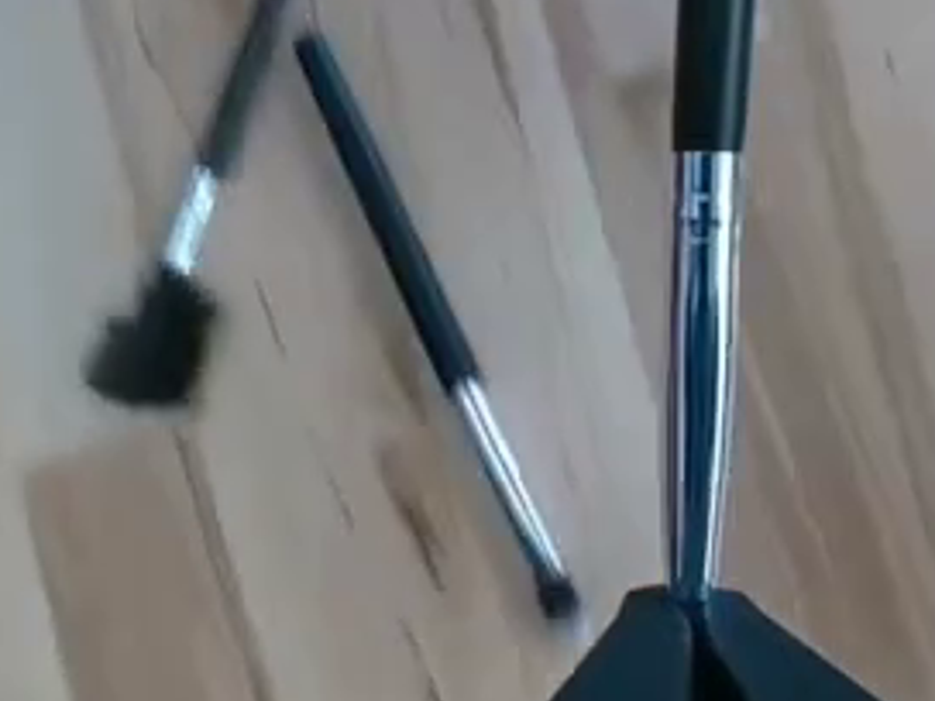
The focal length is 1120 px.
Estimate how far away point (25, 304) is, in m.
0.237
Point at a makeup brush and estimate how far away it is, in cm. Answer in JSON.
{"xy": [386, 214], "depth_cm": 22.8}
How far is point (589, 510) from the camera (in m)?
0.223
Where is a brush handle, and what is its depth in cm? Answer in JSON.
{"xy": [448, 348], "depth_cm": 22.6}
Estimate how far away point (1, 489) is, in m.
0.235
